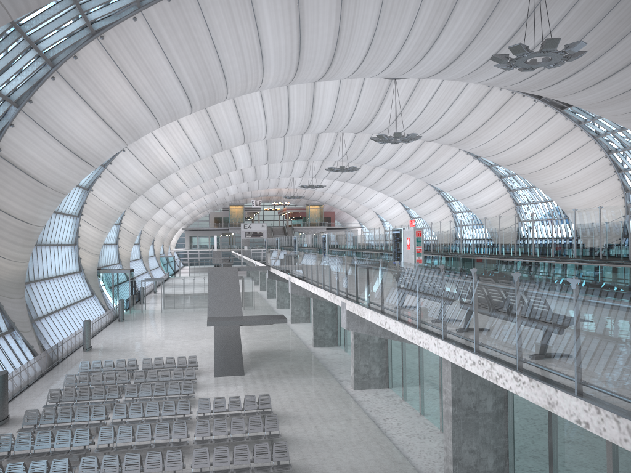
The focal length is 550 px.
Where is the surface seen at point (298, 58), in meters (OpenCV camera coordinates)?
(-0.90, -9.48, 29.14)

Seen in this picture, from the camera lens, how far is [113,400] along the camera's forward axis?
2101 centimetres

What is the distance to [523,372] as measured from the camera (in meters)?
5.73

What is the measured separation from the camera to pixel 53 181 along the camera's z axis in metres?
27.4

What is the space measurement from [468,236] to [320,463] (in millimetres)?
9874

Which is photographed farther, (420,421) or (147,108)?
(147,108)

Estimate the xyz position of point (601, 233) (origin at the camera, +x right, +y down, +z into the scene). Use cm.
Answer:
(707, -7, 1349)

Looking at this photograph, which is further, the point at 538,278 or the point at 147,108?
the point at 147,108

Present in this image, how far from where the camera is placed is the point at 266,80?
3089 cm

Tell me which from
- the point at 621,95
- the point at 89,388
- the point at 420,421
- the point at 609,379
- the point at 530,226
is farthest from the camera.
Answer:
the point at 621,95

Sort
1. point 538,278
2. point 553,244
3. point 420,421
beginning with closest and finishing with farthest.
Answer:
point 538,278, point 553,244, point 420,421

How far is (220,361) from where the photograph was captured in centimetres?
2746

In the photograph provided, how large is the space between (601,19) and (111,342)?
3435 centimetres

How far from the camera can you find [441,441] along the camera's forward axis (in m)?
17.6

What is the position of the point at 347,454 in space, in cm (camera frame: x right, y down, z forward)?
(97, 655, 1643)

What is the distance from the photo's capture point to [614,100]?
1389 inches

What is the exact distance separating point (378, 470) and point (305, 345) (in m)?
19.3

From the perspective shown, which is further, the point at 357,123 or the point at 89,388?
the point at 357,123

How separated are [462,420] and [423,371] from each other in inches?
240

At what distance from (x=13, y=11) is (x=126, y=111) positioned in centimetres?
1359

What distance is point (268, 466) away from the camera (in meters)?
14.7

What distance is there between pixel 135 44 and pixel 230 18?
4405mm

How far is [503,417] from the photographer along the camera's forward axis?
46.8 ft
